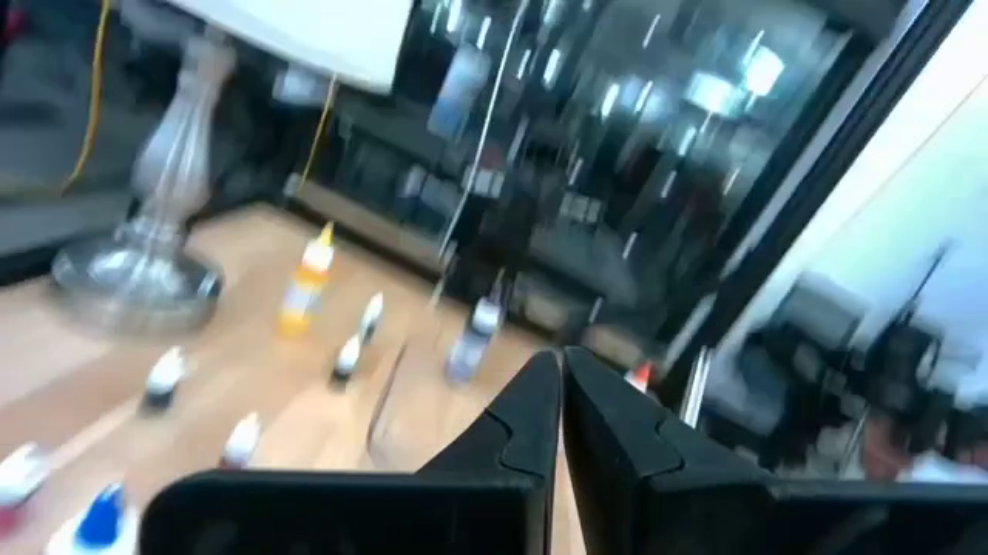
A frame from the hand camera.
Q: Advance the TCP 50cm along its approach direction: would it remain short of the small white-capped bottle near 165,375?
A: No
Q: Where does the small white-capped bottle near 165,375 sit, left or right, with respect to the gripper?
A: left
